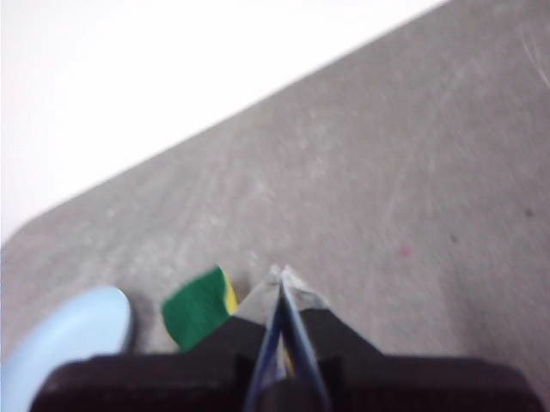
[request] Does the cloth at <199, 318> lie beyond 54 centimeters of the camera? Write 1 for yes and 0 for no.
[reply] 0
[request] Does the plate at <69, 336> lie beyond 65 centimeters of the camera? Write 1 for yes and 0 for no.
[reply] 0
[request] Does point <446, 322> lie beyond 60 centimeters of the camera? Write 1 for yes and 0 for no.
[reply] 0
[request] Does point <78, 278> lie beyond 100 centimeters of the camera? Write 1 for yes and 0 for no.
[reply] 0
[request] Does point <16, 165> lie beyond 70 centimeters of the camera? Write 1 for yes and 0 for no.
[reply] 1
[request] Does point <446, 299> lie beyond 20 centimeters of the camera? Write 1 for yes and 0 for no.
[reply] 1
